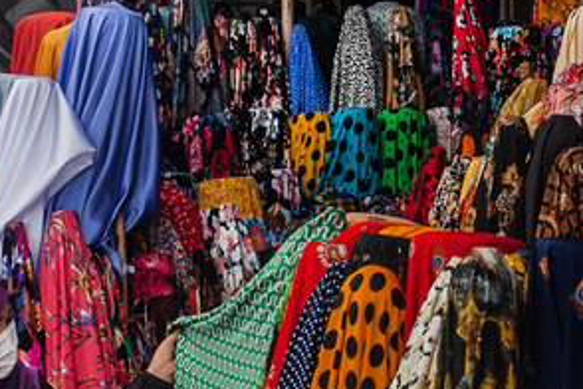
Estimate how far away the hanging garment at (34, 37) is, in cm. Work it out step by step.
Edge pixels: (58, 10), (12, 74)
True size: about 28.1 cm
Apparent size = sqrt((58 - 12)^2 + (74 - 10)^2) = 79 px
Focal length: about 1760 px
Depth = focal length * true size / apparent size = 1760 * 28.1 / 79 = 626.0 cm
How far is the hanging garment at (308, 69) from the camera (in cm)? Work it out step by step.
Edge pixels: (303, 24), (309, 114)
True size: about 35.9 cm
Apparent size = sqrt((309 - 303)^2 + (114 - 24)^2) = 90 px
Depth = focal length * true size / apparent size = 1760 * 35.9 / 90 = 702.0 cm
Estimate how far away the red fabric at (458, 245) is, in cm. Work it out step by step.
Edge pixels: (404, 330), (521, 240)
True size: about 27.1 cm
Apparent size = sqrt((521 - 404)^2 + (330 - 240)^2) = 148 px
Depth = focal length * true size / apparent size = 1760 * 27.1 / 148 = 322.3 cm
